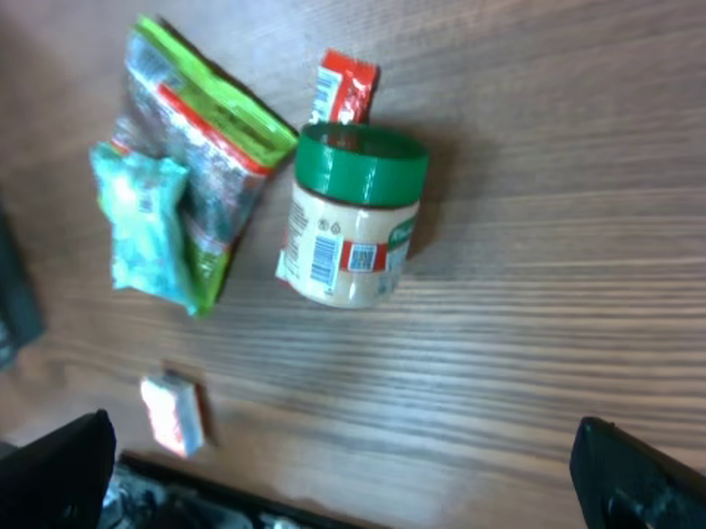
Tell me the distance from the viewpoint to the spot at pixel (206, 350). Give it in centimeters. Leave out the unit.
42.2
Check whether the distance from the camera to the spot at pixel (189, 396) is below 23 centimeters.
No
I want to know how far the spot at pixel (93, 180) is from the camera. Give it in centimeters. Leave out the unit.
41.5
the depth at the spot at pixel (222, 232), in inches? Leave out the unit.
13.2
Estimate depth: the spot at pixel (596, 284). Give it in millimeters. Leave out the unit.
243
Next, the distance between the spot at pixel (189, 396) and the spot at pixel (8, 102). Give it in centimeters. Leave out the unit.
32.8
